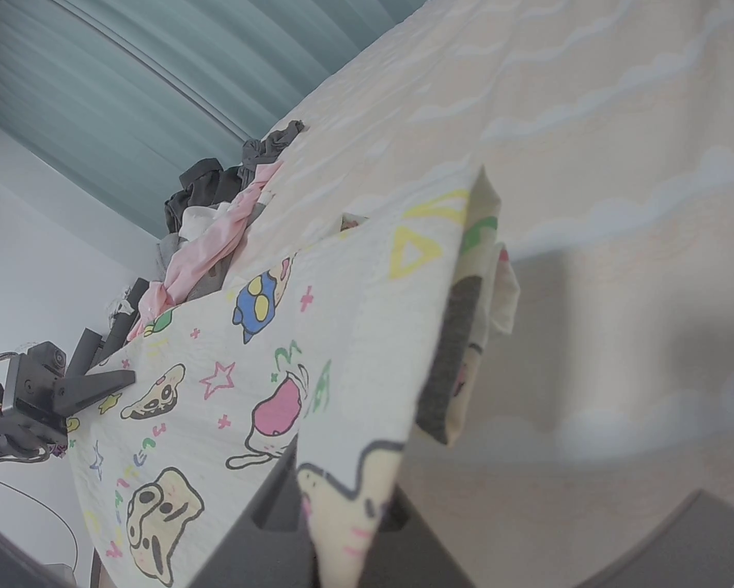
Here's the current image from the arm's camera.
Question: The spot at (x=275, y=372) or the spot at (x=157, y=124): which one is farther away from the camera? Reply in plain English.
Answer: Given the spot at (x=275, y=372) and the spot at (x=157, y=124), the farther one from the lens is the spot at (x=157, y=124).

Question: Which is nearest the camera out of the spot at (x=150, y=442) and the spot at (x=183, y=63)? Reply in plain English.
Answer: Of the spot at (x=150, y=442) and the spot at (x=183, y=63), the one in front from the camera's view is the spot at (x=150, y=442).

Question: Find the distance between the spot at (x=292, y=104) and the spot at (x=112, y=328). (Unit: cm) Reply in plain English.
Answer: Measured in 3D, the distance from the spot at (x=292, y=104) to the spot at (x=112, y=328) is 217.5 cm.

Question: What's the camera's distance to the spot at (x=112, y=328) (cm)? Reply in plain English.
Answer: Looking through the camera, the spot at (x=112, y=328) is about 157.6 cm away.

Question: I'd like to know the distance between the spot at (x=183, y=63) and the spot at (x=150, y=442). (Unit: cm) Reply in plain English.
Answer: Taking depth into account, the spot at (x=183, y=63) and the spot at (x=150, y=442) are 172.2 cm apart.

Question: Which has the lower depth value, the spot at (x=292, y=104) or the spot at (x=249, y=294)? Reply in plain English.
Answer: Of the spot at (x=249, y=294) and the spot at (x=292, y=104), the one nearer the lens is the spot at (x=249, y=294).

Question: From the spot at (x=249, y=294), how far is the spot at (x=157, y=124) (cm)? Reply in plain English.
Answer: Taking depth into account, the spot at (x=249, y=294) and the spot at (x=157, y=124) are 192.5 cm apart.

